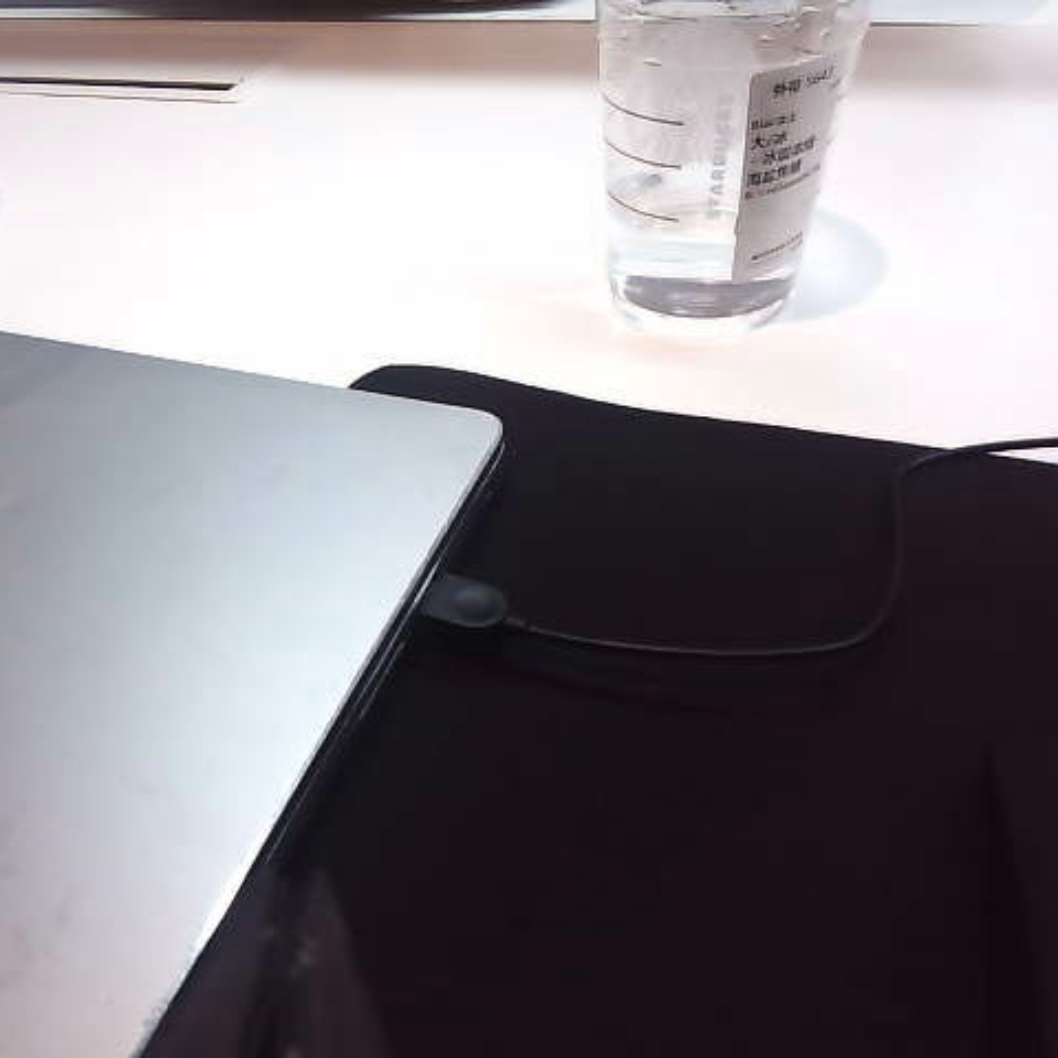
> Quick question, how long is the white label, in cm?
7.1 cm
> What's the depth to the white label, in cm?
30.9 cm
